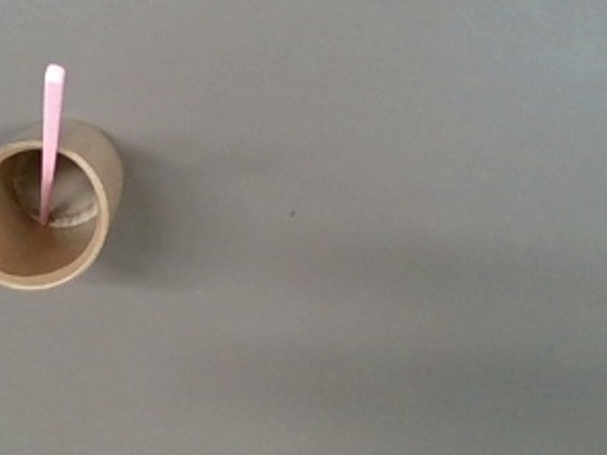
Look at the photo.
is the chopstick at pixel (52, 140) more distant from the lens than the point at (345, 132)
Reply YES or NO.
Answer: NO
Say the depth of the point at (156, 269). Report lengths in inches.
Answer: Somewhere near 21.9 inches.
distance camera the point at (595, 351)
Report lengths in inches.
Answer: 24.6 inches.
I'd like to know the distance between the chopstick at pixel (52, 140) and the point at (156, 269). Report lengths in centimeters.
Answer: Around 17.5 centimeters.
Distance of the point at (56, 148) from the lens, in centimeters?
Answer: Looks like 40.4 centimeters.
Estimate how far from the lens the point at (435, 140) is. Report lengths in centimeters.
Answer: About 56.4 centimeters.
